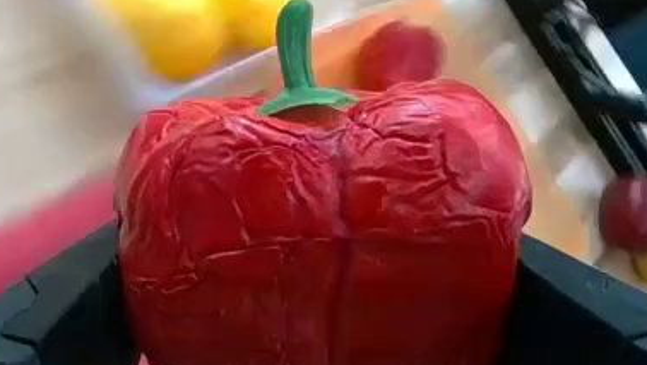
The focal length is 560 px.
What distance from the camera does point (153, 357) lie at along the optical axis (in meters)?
0.081

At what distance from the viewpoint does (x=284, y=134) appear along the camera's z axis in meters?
0.077

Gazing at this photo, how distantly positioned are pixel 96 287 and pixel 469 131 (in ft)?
0.183

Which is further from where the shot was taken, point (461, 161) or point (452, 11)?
point (452, 11)

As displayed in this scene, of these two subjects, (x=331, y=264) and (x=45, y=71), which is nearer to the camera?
(x=331, y=264)

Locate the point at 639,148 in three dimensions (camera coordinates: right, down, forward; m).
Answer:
(0.383, -0.044, 0.727)

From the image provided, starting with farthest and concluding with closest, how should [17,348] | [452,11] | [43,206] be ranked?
[452,11], [43,206], [17,348]

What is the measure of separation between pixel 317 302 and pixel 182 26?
27.6 centimetres

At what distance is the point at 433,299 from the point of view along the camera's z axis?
79 mm

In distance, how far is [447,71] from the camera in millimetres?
573

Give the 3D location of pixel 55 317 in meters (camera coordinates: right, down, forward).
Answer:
(-0.031, 0.016, 0.062)

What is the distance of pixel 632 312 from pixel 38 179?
30.7cm

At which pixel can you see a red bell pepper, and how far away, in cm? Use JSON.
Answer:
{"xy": [319, 263], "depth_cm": 7.5}

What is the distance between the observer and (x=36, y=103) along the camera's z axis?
1.028 feet

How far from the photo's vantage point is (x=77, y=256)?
8.0cm

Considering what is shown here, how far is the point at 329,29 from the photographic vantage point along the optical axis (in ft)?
1.598

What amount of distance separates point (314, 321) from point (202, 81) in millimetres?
289

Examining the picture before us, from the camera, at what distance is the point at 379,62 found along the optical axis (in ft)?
1.497
